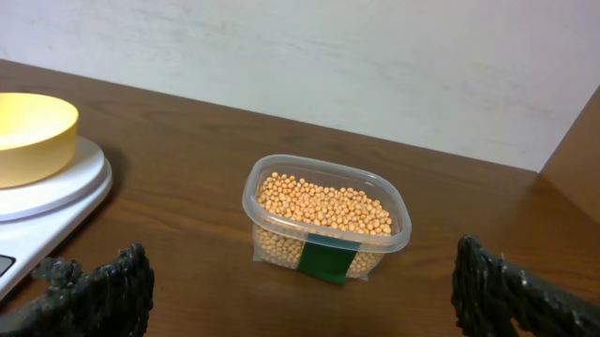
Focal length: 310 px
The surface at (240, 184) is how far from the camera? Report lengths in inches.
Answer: The surface at (240, 184) lies at roughly 15.8 in from the camera.
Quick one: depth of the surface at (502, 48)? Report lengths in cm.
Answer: Looking through the camera, the surface at (502, 48) is about 54.8 cm away.
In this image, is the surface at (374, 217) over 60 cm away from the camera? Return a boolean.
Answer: false
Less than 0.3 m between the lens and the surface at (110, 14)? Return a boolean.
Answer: false
